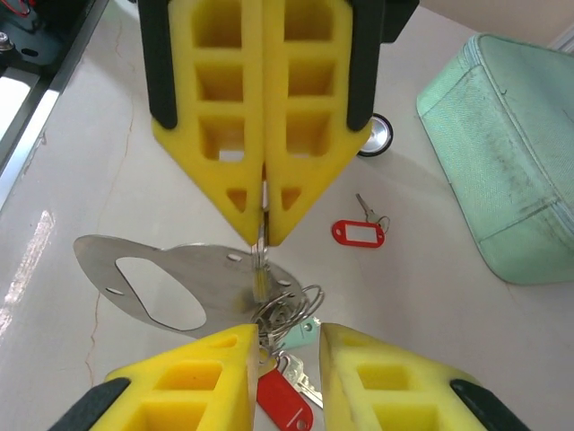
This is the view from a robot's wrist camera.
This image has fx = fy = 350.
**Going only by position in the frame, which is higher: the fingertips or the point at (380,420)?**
the fingertips

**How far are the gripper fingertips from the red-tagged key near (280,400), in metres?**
0.150

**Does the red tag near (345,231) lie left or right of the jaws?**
right

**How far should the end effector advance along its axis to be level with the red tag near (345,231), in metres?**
0.193

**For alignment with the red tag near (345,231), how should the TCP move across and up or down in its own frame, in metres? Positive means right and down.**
(0.048, 0.074)

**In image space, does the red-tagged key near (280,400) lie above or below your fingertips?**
below

